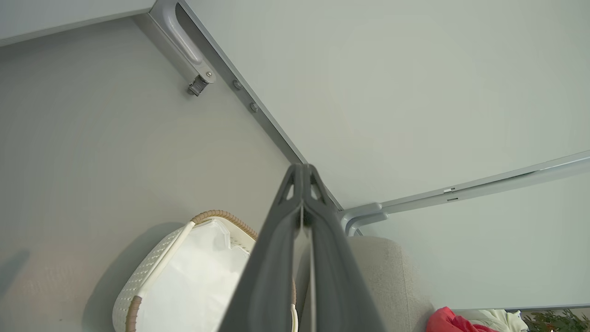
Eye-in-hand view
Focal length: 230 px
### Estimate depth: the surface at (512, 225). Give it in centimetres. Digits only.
79.2

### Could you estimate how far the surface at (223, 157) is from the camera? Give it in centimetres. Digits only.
62.9

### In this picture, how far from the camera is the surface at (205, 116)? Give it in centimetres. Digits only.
62.4

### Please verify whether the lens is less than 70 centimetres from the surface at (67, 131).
Yes

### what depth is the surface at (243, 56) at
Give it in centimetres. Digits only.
64.5

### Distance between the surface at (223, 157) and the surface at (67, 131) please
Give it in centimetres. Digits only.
32.6

